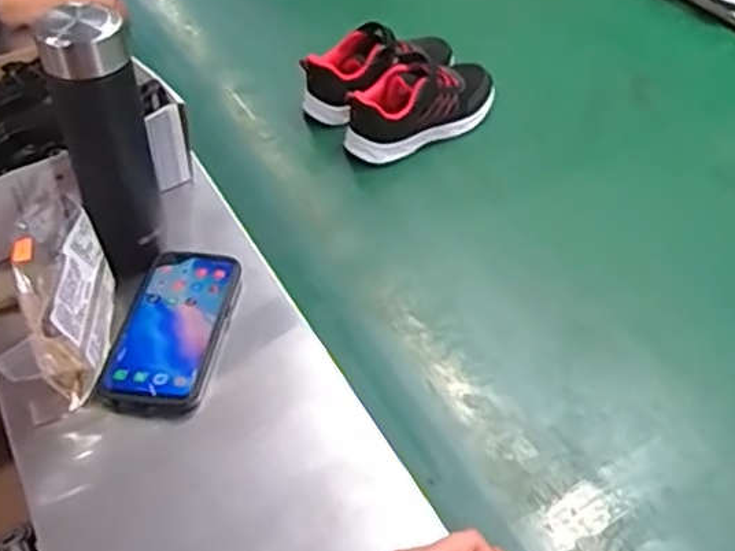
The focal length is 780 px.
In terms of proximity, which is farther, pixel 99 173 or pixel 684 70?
pixel 684 70

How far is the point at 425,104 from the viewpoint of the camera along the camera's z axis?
2.771 ft

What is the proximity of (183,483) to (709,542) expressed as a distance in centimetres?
38.2

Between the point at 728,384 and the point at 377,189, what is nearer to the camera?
the point at 728,384

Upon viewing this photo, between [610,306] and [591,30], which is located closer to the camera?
[610,306]

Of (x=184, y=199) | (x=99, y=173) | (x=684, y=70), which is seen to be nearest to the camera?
(x=99, y=173)

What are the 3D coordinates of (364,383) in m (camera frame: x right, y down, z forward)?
(-0.003, 0.090, 0.653)

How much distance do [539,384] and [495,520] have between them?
129 millimetres

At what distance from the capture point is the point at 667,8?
1.125 metres

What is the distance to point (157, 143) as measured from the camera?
2.488ft

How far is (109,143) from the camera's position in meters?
0.646

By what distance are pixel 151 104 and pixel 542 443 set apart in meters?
0.470

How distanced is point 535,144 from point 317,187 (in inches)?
9.87

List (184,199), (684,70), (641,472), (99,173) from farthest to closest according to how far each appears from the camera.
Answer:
1. (684,70)
2. (184,199)
3. (99,173)
4. (641,472)

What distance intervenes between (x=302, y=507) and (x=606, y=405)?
0.262 meters

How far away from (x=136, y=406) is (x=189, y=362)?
5.1cm

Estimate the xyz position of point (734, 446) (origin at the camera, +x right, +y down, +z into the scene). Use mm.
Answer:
(287, 134, 601)

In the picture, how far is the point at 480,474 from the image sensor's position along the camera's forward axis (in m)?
0.591

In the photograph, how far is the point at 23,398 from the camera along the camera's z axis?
0.583 m

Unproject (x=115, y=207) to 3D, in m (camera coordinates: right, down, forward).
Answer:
(-0.213, -0.058, 0.672)

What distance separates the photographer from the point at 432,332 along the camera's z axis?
68.9 centimetres

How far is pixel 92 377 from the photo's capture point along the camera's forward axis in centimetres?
60.0

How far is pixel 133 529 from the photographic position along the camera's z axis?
539 mm
